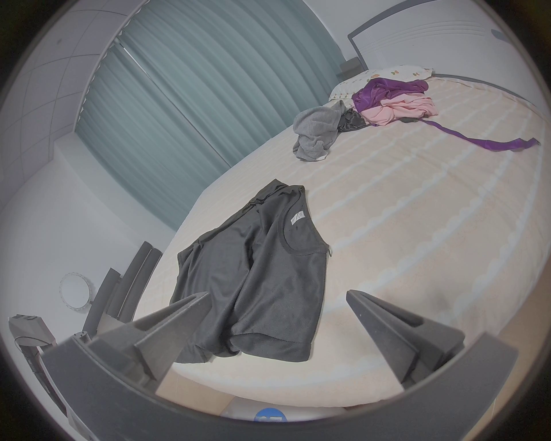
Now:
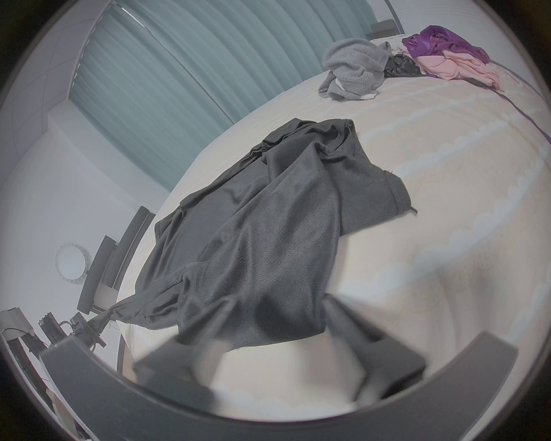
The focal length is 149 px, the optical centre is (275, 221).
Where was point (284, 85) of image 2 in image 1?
[269, 128]
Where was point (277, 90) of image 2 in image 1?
[264, 134]
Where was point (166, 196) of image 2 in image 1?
[168, 232]
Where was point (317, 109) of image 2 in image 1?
[290, 168]
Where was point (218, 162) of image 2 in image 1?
[223, 207]
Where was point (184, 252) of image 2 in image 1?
[209, 270]
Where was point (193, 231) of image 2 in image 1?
[214, 256]
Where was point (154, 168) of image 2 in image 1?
[157, 206]
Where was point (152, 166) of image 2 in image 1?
[155, 204]
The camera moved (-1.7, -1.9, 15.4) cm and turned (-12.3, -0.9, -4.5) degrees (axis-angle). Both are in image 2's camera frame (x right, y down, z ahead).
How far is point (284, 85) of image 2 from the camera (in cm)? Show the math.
Same point in image 1: (269, 128)
Lens distortion: too large to triangulate
Depth ≈ 103.0 cm
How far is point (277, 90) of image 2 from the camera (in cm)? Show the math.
Same point in image 1: (264, 134)
Lens distortion: too large to triangulate
Depth ≈ 107.0 cm
